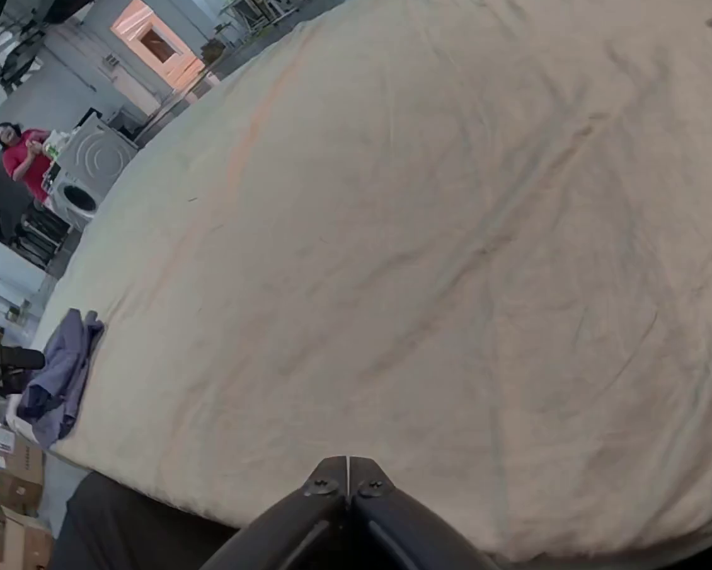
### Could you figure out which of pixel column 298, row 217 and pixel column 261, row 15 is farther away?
Pixel column 261, row 15.

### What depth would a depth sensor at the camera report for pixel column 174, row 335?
31.6 centimetres.

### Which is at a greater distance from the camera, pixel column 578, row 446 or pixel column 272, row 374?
Pixel column 272, row 374.

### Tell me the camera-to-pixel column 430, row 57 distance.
34.2 centimetres.

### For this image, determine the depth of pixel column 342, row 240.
25.7 centimetres.

